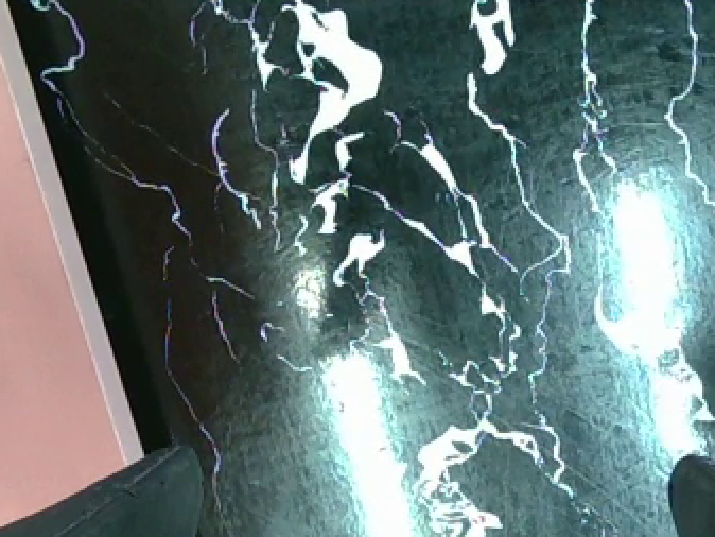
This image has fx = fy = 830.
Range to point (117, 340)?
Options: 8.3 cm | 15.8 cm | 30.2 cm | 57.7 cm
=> 30.2 cm
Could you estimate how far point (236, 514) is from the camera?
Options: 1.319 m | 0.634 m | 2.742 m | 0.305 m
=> 0.305 m
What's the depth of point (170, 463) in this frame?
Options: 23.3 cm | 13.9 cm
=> 13.9 cm
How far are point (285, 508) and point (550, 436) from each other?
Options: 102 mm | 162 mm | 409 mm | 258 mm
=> 102 mm
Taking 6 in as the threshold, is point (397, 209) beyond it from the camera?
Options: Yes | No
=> Yes
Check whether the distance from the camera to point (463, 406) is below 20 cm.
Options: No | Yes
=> No
